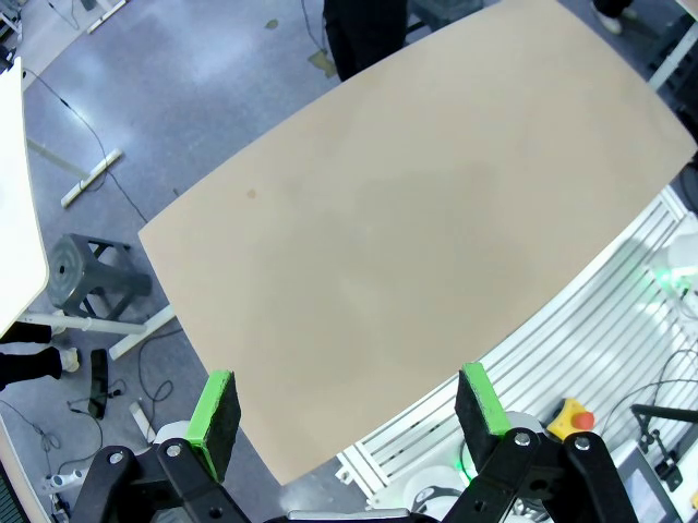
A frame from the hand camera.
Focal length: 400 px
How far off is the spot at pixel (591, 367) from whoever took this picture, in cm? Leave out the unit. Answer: 73.5
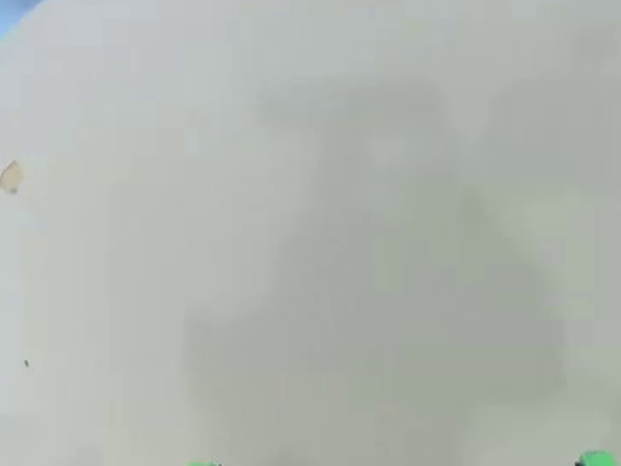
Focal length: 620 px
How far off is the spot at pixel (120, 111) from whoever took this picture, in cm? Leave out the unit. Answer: 31.2
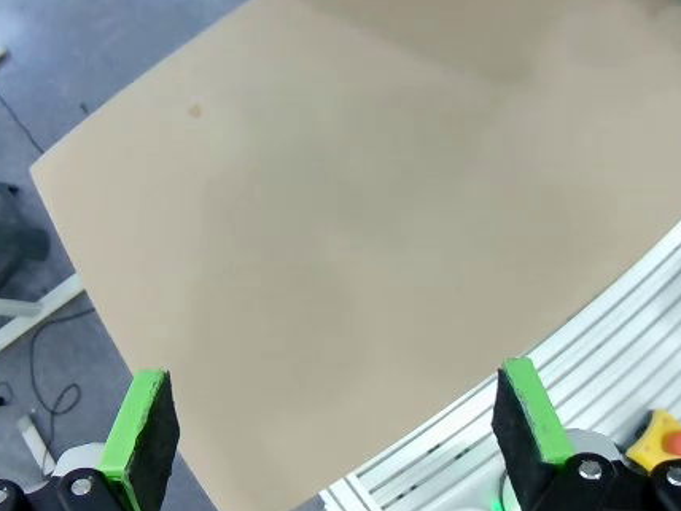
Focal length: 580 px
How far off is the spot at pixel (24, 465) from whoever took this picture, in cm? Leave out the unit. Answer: 162.9
